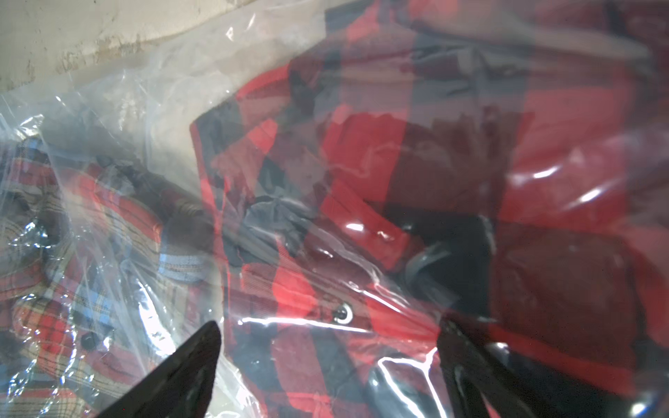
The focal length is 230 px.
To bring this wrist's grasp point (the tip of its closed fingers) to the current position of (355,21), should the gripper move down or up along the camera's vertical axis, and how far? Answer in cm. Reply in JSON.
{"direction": "up", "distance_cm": 14.4}

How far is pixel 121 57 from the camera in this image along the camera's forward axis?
21.4 centimetres

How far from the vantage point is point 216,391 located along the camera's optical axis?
0.16 meters

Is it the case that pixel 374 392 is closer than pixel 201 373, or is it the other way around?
pixel 201 373

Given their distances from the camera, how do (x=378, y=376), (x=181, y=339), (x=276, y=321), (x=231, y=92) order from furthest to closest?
(x=181, y=339)
(x=231, y=92)
(x=276, y=321)
(x=378, y=376)

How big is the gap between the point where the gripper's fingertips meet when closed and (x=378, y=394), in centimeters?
4.3

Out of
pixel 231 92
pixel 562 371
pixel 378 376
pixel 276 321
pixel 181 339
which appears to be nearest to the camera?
pixel 562 371

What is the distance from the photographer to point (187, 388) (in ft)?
0.25

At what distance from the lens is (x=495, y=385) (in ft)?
0.22

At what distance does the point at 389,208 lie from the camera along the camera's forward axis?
10.8cm

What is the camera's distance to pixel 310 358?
12.9cm

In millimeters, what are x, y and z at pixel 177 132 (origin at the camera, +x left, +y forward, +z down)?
(130, 199, -59)

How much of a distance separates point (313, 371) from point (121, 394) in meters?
0.28

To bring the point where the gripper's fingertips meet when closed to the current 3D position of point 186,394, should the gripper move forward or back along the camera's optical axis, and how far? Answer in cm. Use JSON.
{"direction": "back", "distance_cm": 1.9}

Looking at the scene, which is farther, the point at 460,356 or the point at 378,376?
the point at 378,376

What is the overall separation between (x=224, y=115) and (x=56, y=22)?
0.24 m

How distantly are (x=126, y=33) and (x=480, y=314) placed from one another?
0.32 meters

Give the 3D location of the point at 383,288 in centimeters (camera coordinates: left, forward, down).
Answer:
(-2.5, 11.0, 3.6)

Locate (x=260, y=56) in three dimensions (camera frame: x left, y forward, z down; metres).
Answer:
(0.048, 0.161, -0.096)

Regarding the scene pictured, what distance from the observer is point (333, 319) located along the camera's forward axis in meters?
0.12

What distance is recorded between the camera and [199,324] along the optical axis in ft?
0.60

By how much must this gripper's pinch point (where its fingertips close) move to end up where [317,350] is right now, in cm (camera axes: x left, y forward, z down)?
(0.8, 3.2, 2.2)

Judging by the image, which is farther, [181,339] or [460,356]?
[181,339]

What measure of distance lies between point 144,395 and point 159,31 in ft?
0.80

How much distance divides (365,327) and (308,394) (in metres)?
0.05

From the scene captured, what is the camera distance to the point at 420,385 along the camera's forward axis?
104mm

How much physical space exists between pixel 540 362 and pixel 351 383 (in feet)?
0.26
